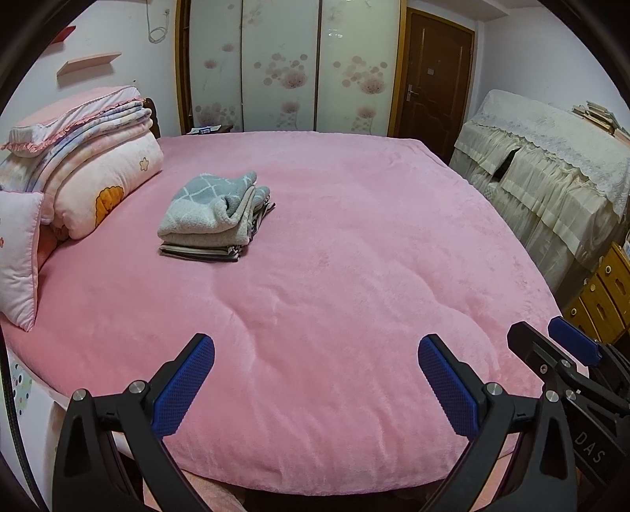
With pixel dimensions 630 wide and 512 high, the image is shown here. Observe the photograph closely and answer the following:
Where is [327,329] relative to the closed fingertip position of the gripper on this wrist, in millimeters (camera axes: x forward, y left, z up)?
(253, -22, -66)

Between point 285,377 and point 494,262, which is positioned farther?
point 494,262

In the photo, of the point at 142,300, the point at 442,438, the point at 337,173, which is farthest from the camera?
the point at 337,173

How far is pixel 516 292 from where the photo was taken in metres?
0.442

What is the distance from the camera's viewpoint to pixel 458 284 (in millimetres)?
461

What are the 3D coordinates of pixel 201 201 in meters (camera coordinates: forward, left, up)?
(0.508, 0.262, 0.153)

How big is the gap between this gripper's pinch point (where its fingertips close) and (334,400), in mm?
223

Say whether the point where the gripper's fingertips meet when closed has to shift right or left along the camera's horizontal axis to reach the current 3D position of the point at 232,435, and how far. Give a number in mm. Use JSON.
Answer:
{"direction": "left", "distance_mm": 108}

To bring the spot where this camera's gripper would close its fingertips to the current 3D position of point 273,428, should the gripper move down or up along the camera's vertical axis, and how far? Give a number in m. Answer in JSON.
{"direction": "down", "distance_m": 0.178}

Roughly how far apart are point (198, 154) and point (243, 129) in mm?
1196

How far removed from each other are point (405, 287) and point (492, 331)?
0.703ft

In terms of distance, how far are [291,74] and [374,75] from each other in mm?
741

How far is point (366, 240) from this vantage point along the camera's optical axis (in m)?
0.560

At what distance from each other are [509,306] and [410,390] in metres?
0.339

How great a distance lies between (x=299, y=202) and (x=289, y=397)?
21.36 inches

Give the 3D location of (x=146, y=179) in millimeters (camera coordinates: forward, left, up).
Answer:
(862, 767, 397)

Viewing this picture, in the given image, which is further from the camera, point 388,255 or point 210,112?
point 210,112

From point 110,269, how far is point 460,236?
3.114ft

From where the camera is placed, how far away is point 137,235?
22.30 inches

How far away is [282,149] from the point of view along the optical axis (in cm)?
115.9

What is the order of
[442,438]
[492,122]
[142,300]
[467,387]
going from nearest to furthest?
[467,387]
[442,438]
[142,300]
[492,122]

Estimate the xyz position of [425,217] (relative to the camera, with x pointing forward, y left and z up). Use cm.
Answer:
(65.8, -33.0, 14.6)

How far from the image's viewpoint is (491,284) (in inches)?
18.22

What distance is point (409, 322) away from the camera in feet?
1.284

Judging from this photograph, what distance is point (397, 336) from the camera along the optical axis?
370mm

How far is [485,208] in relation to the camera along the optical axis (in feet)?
2.372

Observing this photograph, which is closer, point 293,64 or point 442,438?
point 442,438
